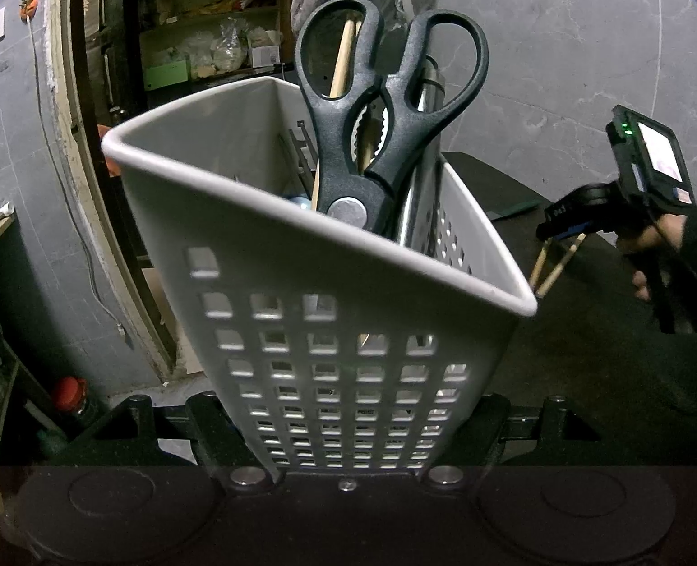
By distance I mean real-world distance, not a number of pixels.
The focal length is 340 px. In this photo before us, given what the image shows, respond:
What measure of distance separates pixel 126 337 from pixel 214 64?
1.576m

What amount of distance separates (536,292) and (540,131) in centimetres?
33.0

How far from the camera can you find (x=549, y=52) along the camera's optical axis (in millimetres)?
362

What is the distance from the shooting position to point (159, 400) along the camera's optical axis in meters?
1.013

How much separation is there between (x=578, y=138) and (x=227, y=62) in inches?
74.11

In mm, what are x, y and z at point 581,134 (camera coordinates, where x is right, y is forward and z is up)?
(336, 370, 219)

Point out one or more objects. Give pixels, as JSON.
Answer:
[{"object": "white perforated utensil basket", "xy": [326, 273]}]

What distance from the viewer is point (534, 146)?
46.7 centimetres

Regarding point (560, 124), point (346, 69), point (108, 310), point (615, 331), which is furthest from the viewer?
point (108, 310)

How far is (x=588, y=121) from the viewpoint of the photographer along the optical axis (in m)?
0.351

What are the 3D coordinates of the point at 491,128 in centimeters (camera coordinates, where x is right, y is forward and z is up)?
(26.9, 55.3, 29.4)

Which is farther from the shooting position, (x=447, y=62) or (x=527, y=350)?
(x=447, y=62)

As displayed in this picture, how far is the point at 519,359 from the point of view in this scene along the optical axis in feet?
0.734

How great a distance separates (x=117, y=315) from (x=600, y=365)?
1.089 m

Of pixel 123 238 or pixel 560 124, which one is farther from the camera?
pixel 123 238

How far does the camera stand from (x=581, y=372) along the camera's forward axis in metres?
0.209

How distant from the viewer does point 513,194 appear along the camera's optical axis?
0.472 meters

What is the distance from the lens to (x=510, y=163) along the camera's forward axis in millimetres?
533
